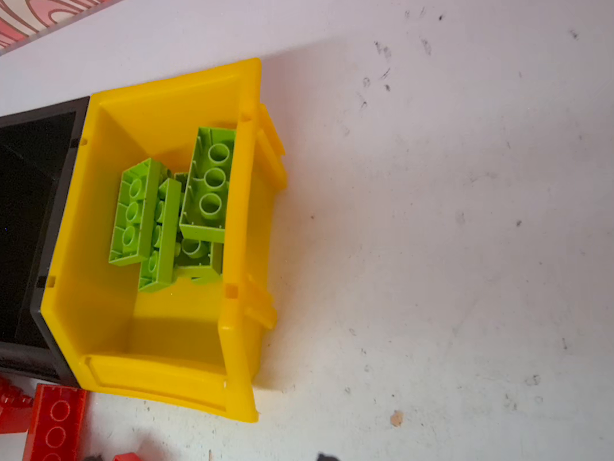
Operator: Which is closer to where the photo was taken from, pixel (13, 251) or pixel (603, 408)?
Robot: Pixel (603, 408)
Operator: Depth to pixel (171, 266), please. Use m. Round it.
Robot: Approx. 0.23 m
Operator: dist pixel (301, 346) to pixel (171, 416)? Use m. Round it.
Robot: Approx. 0.10 m
Operator: Estimate the real-world distance between pixel (171, 266) and pixel (399, 297). Use m. Round it.
Robot: Approx. 0.14 m
Operator: How far away does pixel (301, 346) sit from the point where this was shot? Use m. Round it.
Robot: Approx. 0.24 m
Operator: How far away does pixel (388, 213) sit from the point where this was shot? Use m. Round it.
Robot: Approx. 0.26 m
Operator: distance from camera to pixel (399, 297)? Use m. Round it.
Robot: Approx. 0.24 m
